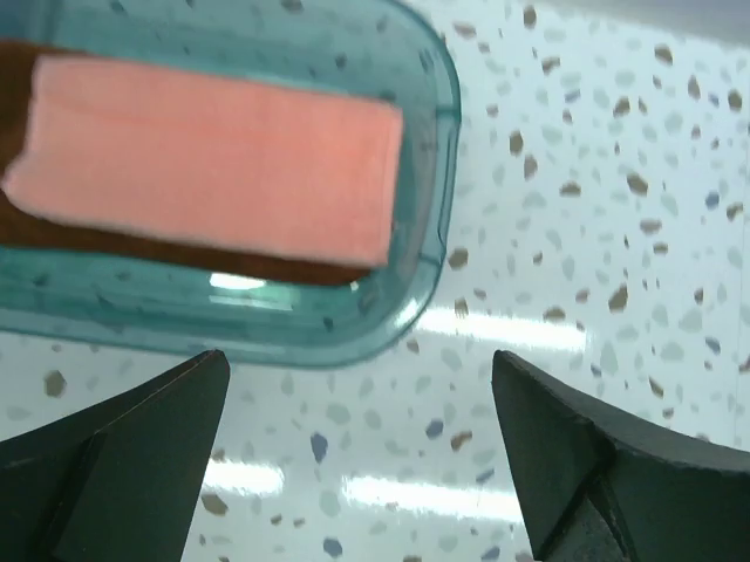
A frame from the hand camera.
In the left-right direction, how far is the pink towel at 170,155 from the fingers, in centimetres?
left 13.7 cm
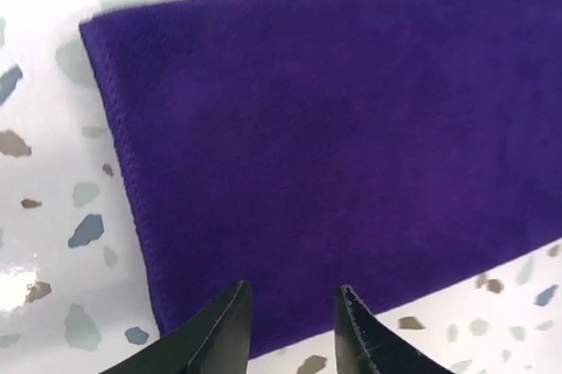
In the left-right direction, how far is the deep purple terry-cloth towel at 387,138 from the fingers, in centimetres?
right 4.1 cm
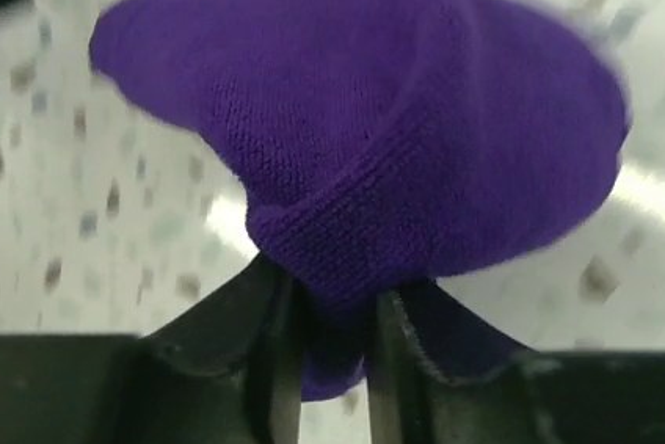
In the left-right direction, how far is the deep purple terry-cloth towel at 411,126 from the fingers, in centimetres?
right 1.5 cm
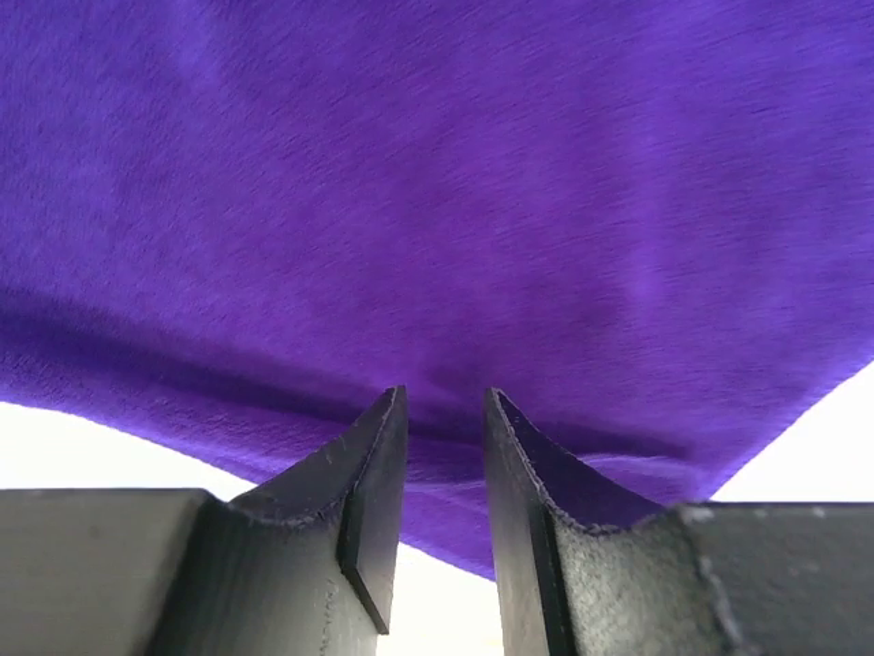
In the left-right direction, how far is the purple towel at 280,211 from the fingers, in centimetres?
left 4.3 cm
